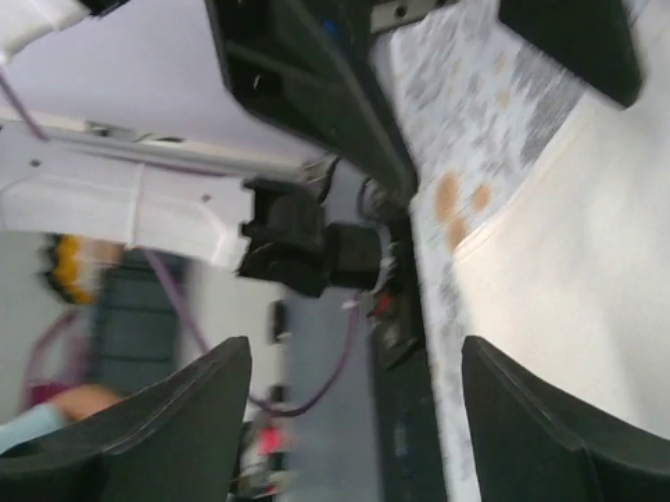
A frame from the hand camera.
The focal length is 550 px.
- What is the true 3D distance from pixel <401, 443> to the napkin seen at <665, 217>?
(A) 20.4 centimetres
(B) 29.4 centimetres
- B
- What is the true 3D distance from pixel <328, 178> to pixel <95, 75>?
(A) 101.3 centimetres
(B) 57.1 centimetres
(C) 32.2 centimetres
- C
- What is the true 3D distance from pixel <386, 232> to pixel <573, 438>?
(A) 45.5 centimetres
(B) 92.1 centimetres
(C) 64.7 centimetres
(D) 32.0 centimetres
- A
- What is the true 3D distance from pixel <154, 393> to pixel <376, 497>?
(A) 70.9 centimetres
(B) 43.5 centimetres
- B
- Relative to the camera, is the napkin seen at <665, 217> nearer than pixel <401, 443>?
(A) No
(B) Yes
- B
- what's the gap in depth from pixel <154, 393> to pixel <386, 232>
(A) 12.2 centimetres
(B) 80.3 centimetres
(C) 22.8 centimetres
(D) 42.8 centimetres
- D
